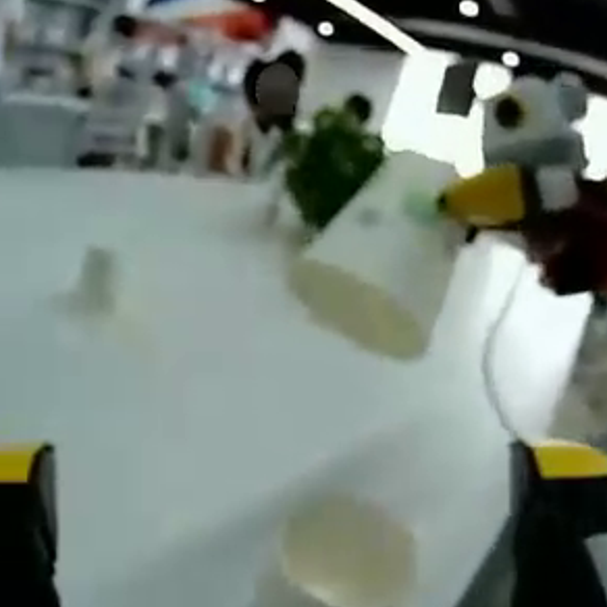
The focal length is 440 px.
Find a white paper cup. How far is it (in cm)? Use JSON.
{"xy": [339, 570], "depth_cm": 16.1}
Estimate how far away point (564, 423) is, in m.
1.97
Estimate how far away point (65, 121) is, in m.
1.10
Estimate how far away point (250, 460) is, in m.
0.34
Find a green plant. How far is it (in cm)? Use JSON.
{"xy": [335, 159], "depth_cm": 85.3}
